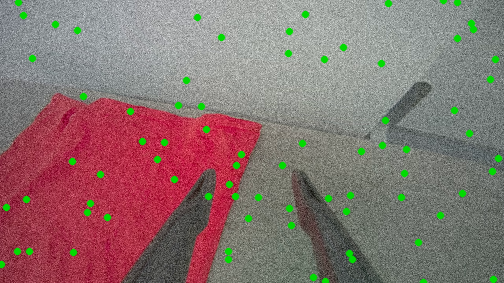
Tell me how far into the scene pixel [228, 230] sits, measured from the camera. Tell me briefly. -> The depth is 0.200m.
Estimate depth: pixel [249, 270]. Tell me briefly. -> Depth: 0.185m.
